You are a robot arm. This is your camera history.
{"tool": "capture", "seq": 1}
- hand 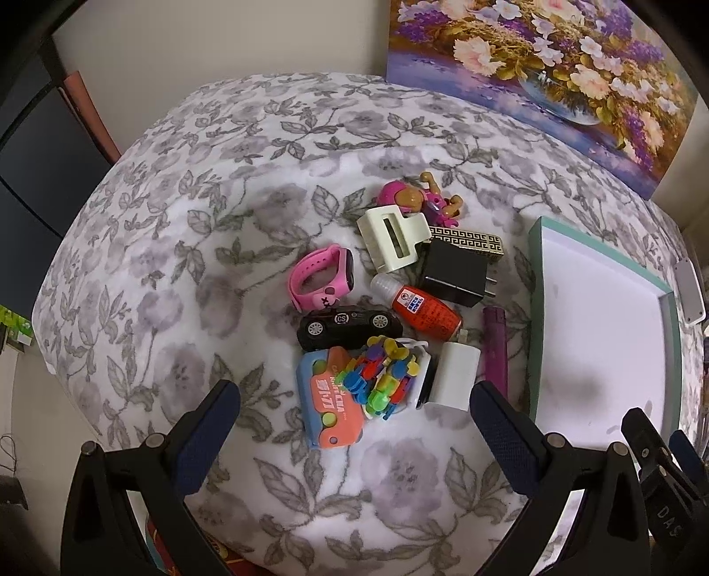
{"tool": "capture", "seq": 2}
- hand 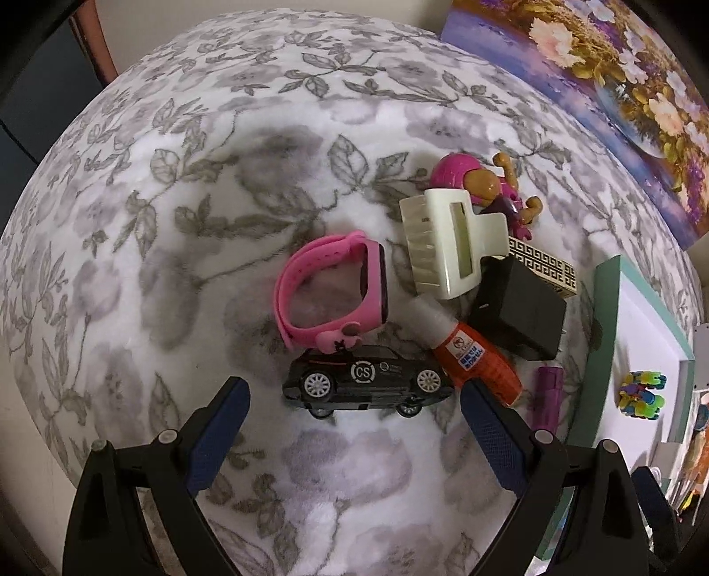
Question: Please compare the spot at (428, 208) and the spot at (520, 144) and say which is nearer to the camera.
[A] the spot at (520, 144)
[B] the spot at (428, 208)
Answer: B

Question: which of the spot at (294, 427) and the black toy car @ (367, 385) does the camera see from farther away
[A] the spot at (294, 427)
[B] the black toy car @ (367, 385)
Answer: A

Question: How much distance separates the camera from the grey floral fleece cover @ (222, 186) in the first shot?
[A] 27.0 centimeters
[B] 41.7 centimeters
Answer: A

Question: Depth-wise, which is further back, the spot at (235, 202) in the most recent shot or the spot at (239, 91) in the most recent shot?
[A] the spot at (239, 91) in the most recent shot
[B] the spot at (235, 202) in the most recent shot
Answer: A

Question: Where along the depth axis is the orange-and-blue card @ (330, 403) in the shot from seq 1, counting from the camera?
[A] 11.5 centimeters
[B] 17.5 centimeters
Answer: B

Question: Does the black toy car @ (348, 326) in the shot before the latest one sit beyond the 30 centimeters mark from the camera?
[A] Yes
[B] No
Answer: B

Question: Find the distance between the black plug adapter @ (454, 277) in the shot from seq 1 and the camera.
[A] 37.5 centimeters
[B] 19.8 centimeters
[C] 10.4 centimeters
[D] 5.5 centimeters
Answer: B

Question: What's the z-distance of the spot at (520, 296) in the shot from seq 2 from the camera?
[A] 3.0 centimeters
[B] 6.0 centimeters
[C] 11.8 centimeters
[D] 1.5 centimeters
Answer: C

